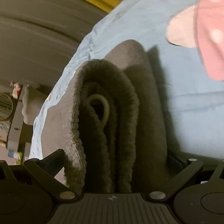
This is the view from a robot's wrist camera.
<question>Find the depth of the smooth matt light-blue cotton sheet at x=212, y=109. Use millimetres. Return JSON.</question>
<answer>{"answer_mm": 106}</answer>
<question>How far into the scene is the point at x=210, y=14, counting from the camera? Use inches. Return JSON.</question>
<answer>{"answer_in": 4.3}</answer>
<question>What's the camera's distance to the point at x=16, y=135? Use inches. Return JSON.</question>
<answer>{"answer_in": 63.4}</answer>
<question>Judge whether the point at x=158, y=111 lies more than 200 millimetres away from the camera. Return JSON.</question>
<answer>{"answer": false}</answer>
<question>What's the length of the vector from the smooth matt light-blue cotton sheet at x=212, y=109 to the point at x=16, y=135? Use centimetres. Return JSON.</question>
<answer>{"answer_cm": 198.8}</answer>
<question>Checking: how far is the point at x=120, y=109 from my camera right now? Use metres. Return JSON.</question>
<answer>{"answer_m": 0.125}</answer>
